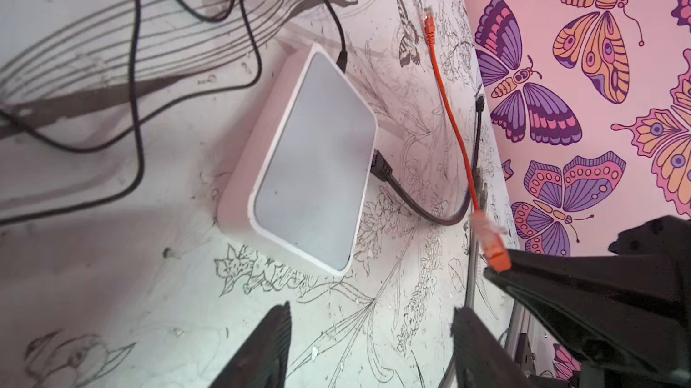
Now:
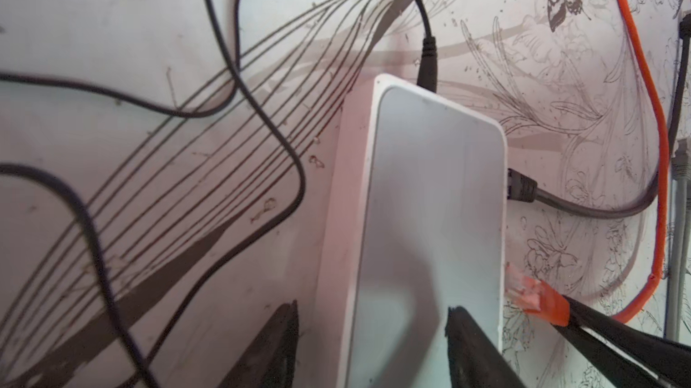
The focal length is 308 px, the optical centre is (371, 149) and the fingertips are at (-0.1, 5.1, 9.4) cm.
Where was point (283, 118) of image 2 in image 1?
[227, 30]
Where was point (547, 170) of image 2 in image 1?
[394, 147]
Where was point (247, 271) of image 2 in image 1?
[190, 114]
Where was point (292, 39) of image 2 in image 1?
out of view
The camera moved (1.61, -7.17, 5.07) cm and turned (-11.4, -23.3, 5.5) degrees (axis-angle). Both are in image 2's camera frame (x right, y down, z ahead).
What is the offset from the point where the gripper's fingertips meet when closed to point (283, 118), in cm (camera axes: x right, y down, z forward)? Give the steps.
Match in image 1: (227, 30)
Lens distortion: small
Corrected for the turn = (227, 30) rotated by (11.4, 23.3, -5.5) degrees = (342, -21)
Parallax in y = -21 - 118 = -139 px
Pixels from centre = -21 - 149 = -170 px
Depth = (focal length * move down - pixels from centre * move ahead) / parallax = (308 * (-7.17) - (-170) * 5.07) / (-139) = (-2208.36 - (-861.9)) / (-139) = -1346.46 / (-139) = 9.7 cm
Right of the camera = (x - centre x) * depth / focal length = (283 - 371) * 9.7 / 308 = -2.8 cm
Down from the camera = (y - centre y) * depth / focal length = (118 - 149) * 9.7 / 308 = -1.0 cm
Offset = (right, down, depth) - fingertips = (-2.8, -1.0, 9.7) - (-0.1, 5.1, 9.4) = (-2.7, -6.1, 0.3) cm
Would the fingertips close on that exact spot? no
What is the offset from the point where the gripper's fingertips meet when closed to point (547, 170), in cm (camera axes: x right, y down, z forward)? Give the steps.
Match in image 1: (394, 147)
Lens distortion: small
Corrected for the turn = (394, 147) rotated by (11.4, 23.3, -5.5) degrees = (531, 70)
Parallax in y = 70 - 170 = -100 px
Pixels from centre = 70 - 149 = -79 px
Depth = (focal length * move down - pixels from centre * move ahead) / parallax = (308 * (-7.17) - (-79) * 5.07) / (-100) = (-2208.36 - (-400.53)) / (-100) = -1807.83 / (-100) = 18.1 cm
Right of the camera = (x - centre x) * depth / focal length = (547 - 371) * 18.1 / 308 = 10.3 cm
Down from the camera = (y - centre y) * depth / focal length = (170 - 149) * 18.1 / 308 = 1.2 cm
Offset = (right, down, depth) - fingertips = (10.3, 1.2, 18.1) - (-0.1, 5.1, 9.4) = (10.4, -3.9, 8.7) cm
Would the fingertips close on that exact spot? no
